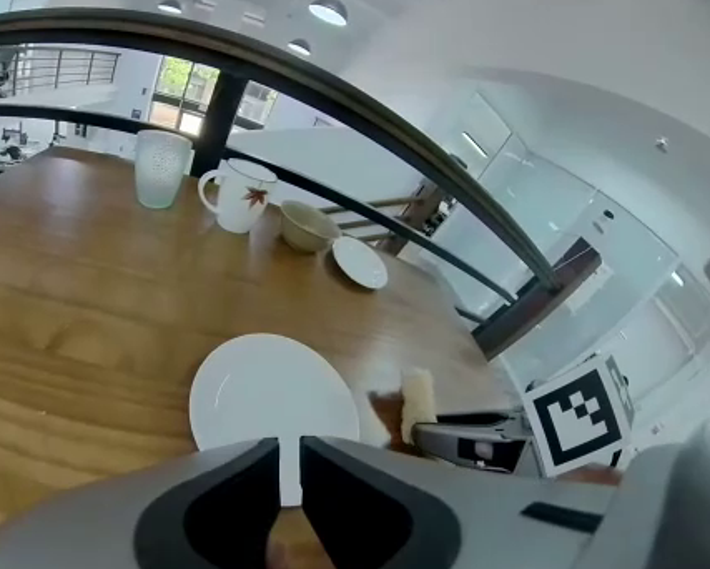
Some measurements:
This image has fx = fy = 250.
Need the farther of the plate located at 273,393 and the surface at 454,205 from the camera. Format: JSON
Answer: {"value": "surface at 454,205"}
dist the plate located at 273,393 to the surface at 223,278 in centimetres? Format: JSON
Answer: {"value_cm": 15.1}
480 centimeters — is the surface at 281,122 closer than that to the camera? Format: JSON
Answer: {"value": true}
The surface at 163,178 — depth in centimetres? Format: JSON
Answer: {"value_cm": 27.2}
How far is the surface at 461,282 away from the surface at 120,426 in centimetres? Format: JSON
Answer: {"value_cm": 404.8}
